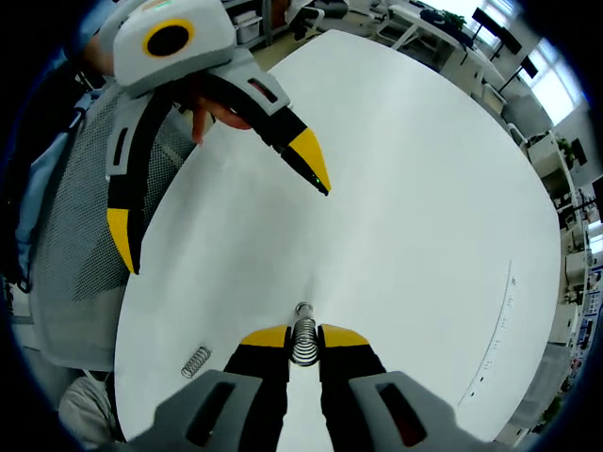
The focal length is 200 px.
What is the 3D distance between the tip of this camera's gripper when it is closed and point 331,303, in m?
0.083

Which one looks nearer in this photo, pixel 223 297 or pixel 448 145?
pixel 223 297

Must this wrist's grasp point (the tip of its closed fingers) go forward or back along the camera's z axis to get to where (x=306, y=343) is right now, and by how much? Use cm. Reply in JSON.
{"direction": "back", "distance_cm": 3.2}

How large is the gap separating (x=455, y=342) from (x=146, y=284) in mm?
435

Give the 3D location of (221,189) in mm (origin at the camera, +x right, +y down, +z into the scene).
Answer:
(-100, -53, 221)

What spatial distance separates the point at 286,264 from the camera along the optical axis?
0.209 m

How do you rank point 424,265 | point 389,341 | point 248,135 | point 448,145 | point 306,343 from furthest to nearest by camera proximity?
point 448,145 → point 248,135 → point 424,265 → point 389,341 → point 306,343

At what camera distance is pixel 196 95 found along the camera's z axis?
0.399ft

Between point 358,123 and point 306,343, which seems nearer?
point 306,343

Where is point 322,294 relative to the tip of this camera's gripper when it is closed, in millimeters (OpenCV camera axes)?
(14, 3, 80)

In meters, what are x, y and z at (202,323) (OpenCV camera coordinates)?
(-0.118, 0.102, 0.189)

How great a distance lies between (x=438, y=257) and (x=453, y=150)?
8.14 inches

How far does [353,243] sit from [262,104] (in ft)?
0.545

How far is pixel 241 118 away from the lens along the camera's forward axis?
132 millimetres

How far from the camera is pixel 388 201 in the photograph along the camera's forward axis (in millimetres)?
231

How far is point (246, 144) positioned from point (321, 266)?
18.1 centimetres

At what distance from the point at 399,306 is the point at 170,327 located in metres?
0.280

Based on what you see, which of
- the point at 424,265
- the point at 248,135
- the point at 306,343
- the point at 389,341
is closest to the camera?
the point at 306,343

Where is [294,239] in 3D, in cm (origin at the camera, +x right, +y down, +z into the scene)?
(-1.2, 0.6, 21.5)

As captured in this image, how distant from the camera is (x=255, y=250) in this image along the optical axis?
210mm

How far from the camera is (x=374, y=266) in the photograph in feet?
0.703

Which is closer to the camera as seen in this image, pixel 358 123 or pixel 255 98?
pixel 255 98

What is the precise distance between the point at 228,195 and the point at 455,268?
31.6 centimetres

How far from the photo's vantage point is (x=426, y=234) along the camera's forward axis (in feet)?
0.740

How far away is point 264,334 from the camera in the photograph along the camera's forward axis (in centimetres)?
9.0

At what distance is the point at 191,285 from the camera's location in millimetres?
197

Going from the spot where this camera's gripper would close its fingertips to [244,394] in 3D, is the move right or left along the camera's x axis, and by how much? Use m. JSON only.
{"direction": "left", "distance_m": 0.023}
